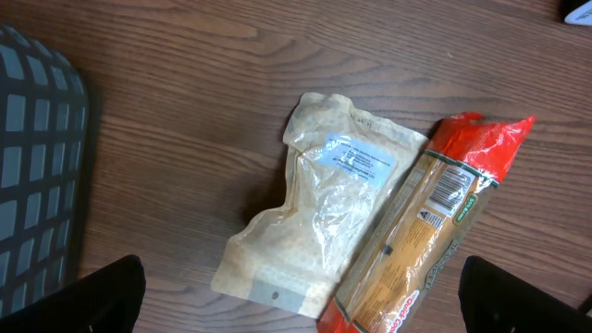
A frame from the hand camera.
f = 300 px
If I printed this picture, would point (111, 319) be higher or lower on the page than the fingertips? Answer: Point (111, 319) is lower in the picture.
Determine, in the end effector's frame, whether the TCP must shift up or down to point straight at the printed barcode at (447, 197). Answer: Move the gripper down.
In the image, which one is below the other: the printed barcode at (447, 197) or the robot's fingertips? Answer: In the image, the robot's fingertips are below the printed barcode at (447, 197).
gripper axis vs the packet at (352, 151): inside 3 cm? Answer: No.
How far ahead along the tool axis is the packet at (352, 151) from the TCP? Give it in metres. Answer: 0.19 m along the approach axis.
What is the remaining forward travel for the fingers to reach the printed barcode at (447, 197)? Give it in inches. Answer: Roughly 6 in ahead of the tips.
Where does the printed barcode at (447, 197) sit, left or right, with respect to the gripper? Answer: Right.
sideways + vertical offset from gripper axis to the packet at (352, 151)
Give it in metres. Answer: Move the gripper 0.05 m right and 0.04 m down.
